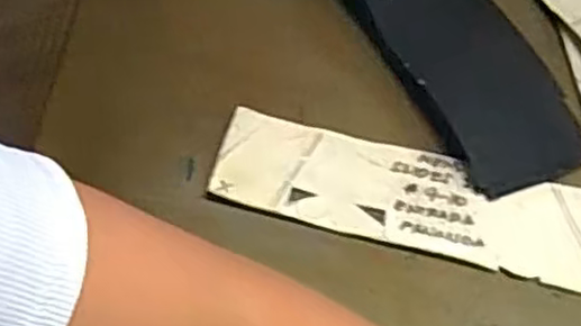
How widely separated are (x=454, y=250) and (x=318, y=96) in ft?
0.465

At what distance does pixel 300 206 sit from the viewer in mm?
472

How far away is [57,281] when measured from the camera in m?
0.238

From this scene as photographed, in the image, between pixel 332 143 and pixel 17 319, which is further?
pixel 332 143

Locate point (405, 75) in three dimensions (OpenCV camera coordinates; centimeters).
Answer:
(7.9, -6.1, 53.3)

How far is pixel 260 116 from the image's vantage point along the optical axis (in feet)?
1.694

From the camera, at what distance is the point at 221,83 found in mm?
527

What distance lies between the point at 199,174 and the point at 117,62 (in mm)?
137

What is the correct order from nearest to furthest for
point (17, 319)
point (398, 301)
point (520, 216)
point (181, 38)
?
point (17, 319)
point (398, 301)
point (520, 216)
point (181, 38)

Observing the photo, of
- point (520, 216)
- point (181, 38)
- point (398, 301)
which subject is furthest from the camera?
point (181, 38)

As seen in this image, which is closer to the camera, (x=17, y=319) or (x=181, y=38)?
(x=17, y=319)

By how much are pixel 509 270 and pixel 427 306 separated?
0.187 feet

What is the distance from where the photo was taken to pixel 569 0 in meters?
0.605

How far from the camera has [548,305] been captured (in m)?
0.455

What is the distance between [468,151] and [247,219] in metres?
0.156

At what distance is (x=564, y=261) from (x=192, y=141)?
242 millimetres

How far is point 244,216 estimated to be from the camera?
1.535 feet

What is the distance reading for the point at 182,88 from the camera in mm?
527

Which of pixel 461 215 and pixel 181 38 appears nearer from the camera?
pixel 461 215

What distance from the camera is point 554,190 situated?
503mm

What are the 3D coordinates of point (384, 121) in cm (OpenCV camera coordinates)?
(6.4, -2.9, 52.4)

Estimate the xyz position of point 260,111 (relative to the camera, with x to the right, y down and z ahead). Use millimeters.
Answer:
(-22, -36, 520)

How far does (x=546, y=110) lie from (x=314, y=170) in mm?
176
